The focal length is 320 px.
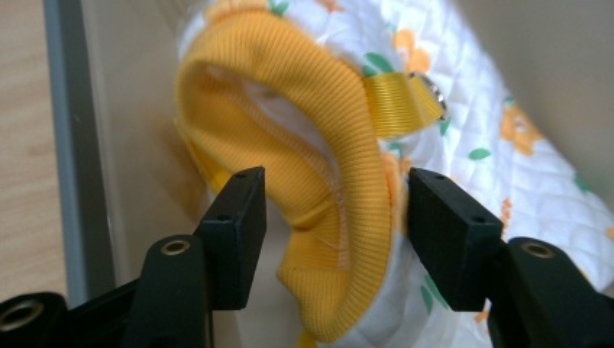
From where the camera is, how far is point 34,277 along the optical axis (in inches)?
6.65

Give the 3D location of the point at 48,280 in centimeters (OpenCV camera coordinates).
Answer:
(-13.9, 5.7, 16.8)

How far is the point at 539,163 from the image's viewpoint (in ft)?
0.463

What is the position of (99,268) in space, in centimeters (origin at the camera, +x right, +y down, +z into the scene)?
(-5.2, 2.4, 7.8)

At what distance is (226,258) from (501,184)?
0.395 feet

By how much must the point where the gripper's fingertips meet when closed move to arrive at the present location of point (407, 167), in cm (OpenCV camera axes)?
(2.0, -0.9, -2.1)

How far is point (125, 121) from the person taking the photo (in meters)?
0.109

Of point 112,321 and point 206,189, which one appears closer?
point 112,321

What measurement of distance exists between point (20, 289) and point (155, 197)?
12.5cm

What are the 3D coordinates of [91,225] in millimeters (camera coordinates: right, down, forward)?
(-55, 13, 80)

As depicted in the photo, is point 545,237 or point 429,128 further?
point 545,237

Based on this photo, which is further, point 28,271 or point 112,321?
point 28,271

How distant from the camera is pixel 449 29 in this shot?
142 millimetres

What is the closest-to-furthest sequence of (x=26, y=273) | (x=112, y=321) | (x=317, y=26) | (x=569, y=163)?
(x=112, y=321), (x=317, y=26), (x=569, y=163), (x=26, y=273)

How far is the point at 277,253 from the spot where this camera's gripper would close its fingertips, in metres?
0.056

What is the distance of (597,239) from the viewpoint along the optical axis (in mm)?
122

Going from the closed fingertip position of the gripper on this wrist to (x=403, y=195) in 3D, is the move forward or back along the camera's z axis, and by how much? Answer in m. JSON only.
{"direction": "back", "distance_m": 0.025}

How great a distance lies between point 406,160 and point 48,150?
8.10 inches

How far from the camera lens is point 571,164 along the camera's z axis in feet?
0.479

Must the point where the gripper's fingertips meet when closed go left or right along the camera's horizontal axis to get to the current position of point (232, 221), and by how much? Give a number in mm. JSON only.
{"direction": "left", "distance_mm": 26}

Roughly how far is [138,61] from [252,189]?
92 mm

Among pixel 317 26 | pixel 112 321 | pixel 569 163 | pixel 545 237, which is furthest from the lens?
pixel 569 163

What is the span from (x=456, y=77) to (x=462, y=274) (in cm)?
10.4

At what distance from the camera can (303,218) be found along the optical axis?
11.6cm

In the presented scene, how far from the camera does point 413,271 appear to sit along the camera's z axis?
86mm

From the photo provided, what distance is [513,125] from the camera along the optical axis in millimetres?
145

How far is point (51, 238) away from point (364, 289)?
17.9cm
